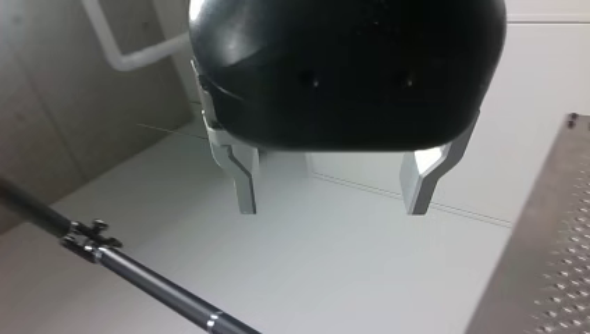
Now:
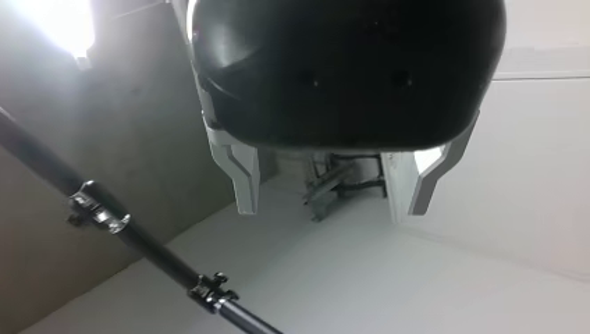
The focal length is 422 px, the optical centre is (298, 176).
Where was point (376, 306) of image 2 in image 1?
[289, 249]
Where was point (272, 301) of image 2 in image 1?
[184, 250]
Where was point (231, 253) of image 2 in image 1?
[141, 204]
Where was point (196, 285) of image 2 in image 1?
[69, 233]
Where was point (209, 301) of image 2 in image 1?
[88, 250]
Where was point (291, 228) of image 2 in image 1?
[206, 176]
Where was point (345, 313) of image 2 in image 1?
[259, 257]
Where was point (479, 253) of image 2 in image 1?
[387, 194]
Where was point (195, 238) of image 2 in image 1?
[101, 189]
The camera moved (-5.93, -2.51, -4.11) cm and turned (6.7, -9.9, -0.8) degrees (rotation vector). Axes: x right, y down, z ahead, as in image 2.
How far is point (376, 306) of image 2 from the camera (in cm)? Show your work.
Same point in image 1: (289, 249)
Lens distortion: small
Without the rotation = (289, 249) rotated by (-6.7, 9.9, 0.8) degrees = (362, 303)
Disparity in x = 362 - 376 = -14 px
Pixels from centre = 362 - 298 = 64 px
Depth = (focal length × move right - pixels from centre × move ahead) / disparity = (422 × (-5.93) - 64 × (-4.11)) / (-14) = (-2502.46 - (-263.04)) / (-14) = -2239.42 / (-14) = 160.0 cm
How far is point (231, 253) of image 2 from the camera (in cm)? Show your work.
Same point in image 1: (141, 204)
Lens distortion: small
Without the rotation = (141, 204) rotated by (-6.7, 9.9, 0.8) degrees = (218, 250)
Disparity in x = 218 - 231 = -13 px
Pixels from centre = 218 - 298 = -80 px
Depth = (focal length × move right - pixels from centre × move ahead) / disparity = (422 × (-5.93) - (-80) × (-4.11)) / (-13) = (-2502.46 - 328.8) / (-13) = -2831.26 / (-13) = 217.8 cm
